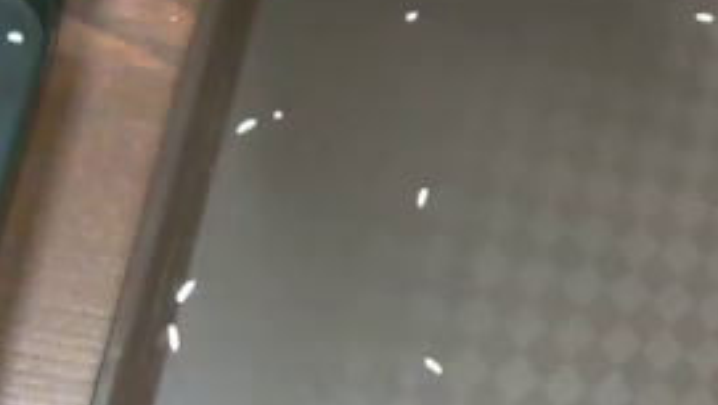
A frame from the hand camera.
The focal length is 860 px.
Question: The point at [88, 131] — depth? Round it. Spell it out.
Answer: twenty-eight centimetres

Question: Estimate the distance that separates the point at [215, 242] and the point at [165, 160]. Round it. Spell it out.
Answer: three centimetres

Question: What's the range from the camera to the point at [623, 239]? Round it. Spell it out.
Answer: thirty centimetres

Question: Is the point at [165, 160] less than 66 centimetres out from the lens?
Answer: yep

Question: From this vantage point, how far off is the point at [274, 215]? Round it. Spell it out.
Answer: twenty-eight centimetres

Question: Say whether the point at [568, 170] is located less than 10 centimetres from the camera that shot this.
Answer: nope

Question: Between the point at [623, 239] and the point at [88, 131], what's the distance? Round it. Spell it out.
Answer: eighteen centimetres

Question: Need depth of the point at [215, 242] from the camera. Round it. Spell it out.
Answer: twenty-eight centimetres

